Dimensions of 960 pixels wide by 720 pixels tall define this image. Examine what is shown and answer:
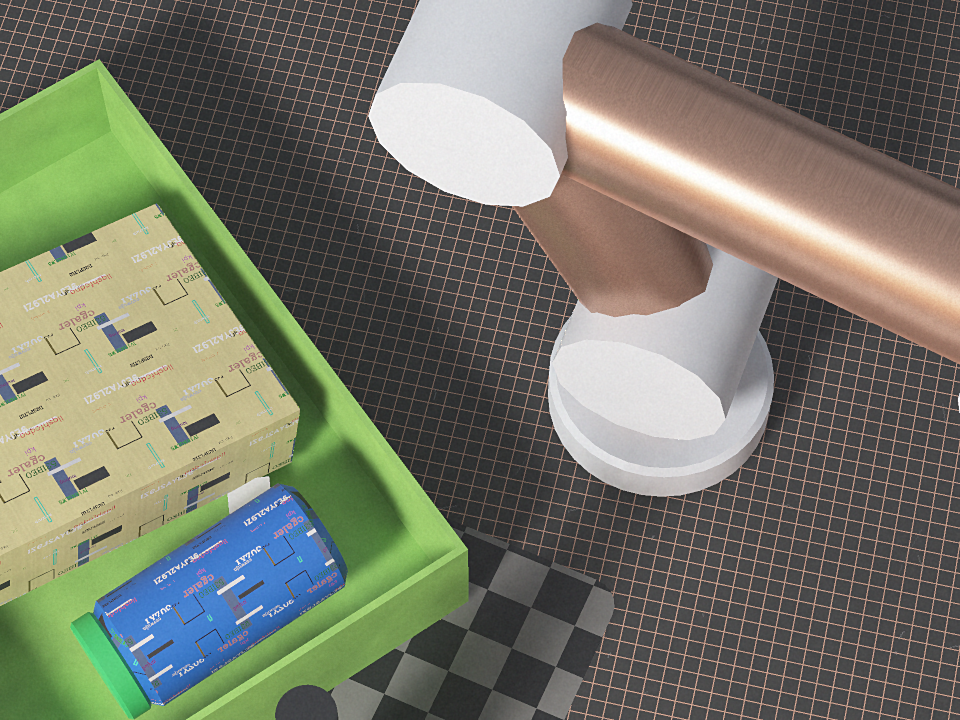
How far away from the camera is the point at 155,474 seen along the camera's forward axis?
58.97 inches

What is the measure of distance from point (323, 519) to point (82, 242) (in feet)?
0.711

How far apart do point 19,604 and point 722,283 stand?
1.474 ft

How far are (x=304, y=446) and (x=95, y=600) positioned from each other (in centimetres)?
15.5

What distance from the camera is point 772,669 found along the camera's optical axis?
1.538 meters

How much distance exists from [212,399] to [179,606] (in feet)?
0.415

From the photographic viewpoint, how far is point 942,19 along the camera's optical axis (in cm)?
174.8

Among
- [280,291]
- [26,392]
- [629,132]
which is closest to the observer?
[629,132]

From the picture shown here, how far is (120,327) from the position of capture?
5.073 feet

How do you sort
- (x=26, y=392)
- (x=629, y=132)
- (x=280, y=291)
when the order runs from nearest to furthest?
(x=629, y=132)
(x=26, y=392)
(x=280, y=291)

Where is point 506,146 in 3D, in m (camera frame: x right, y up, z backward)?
(0.013, 0.106, -1.321)

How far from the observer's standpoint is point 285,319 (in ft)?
5.115

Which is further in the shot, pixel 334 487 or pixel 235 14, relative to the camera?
pixel 235 14

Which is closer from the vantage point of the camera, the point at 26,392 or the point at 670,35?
the point at 26,392

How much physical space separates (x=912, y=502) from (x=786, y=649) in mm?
123

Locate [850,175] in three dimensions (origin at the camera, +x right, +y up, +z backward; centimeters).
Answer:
(18.1, 9.0, -130.5)

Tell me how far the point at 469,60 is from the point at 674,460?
0.353m

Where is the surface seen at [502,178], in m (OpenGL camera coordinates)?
(0.011, 0.092, -1.350)

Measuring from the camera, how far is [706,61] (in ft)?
5.685

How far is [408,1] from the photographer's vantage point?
1.755 metres

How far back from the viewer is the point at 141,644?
1468 mm

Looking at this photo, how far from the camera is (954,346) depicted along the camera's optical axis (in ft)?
4.298
